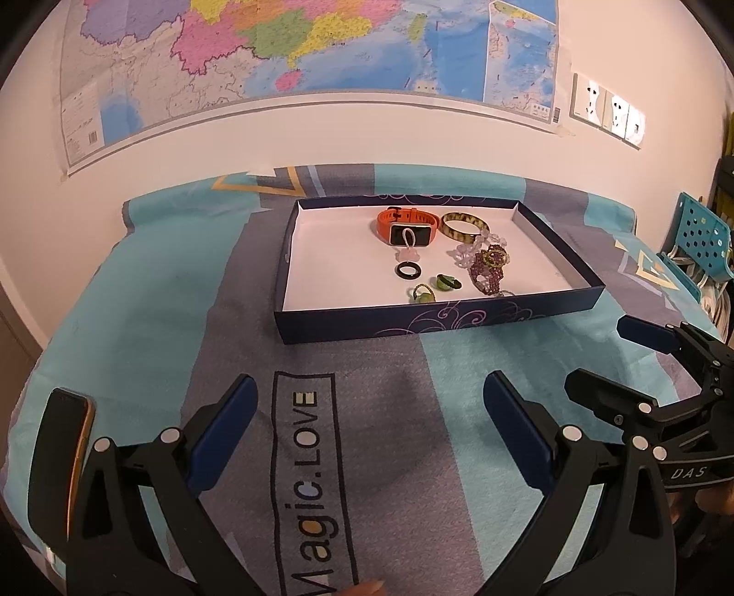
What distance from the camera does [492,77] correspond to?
0.956 feet

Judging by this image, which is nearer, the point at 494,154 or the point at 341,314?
the point at 341,314

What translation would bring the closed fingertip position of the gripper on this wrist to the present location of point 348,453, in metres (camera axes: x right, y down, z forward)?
(-0.012, 0.052, 0.007)

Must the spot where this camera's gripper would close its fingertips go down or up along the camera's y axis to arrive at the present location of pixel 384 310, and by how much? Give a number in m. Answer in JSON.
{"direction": "up", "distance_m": 0.025}

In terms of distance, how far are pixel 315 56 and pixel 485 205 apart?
1.005ft

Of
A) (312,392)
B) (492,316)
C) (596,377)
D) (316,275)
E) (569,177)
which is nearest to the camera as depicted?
(596,377)

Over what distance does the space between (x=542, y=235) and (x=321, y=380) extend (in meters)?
0.304

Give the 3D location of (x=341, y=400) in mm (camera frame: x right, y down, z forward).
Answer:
(-17, 64, 163)

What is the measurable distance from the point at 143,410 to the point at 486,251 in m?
0.331

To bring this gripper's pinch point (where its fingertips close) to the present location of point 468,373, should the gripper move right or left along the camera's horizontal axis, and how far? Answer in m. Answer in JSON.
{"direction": "right", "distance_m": 0.068}

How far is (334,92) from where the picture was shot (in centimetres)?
30.6

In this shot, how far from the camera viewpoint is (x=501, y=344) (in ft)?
0.648

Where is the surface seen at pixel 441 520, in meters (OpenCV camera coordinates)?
(0.037, 0.116, 0.108)

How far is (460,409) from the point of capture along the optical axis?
159mm

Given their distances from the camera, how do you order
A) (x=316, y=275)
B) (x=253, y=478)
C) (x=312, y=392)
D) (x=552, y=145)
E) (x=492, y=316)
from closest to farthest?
1. (x=253, y=478)
2. (x=312, y=392)
3. (x=492, y=316)
4. (x=316, y=275)
5. (x=552, y=145)

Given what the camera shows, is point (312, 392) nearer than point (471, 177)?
Yes

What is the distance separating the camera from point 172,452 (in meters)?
0.054

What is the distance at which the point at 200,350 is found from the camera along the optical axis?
18.3 centimetres

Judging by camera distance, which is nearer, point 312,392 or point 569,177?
point 312,392

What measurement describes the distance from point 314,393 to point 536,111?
1.625 feet

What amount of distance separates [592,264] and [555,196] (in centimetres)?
18.4

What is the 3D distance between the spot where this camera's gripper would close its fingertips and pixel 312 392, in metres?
0.056

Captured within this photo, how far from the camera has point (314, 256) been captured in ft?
0.881

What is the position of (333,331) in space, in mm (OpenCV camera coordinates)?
(-25, 24, 189)

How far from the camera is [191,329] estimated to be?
0.196m

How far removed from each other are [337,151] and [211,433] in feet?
1.267

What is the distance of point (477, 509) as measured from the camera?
11.1 centimetres
